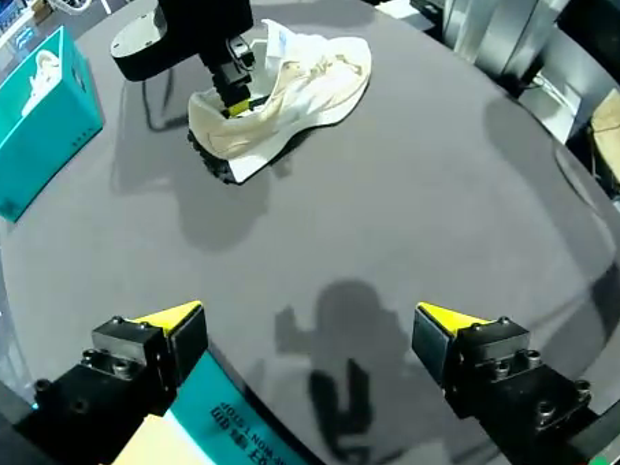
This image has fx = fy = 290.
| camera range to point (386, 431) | 256 mm |
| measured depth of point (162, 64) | 170 mm |
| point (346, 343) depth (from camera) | 292 mm |
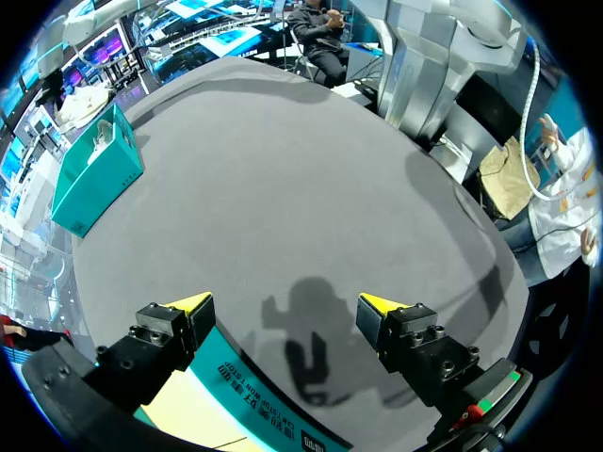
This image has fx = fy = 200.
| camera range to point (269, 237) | 336 mm |
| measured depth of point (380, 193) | 370 mm |
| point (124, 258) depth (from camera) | 313 mm |
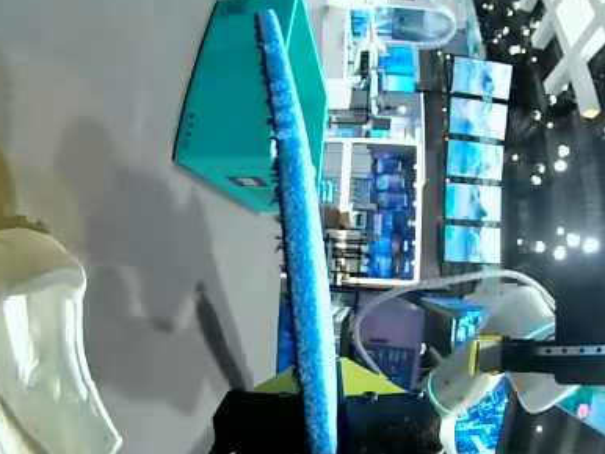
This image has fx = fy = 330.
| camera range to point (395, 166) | 6703 mm |
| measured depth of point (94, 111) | 265 mm |
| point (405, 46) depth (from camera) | 5750 mm |
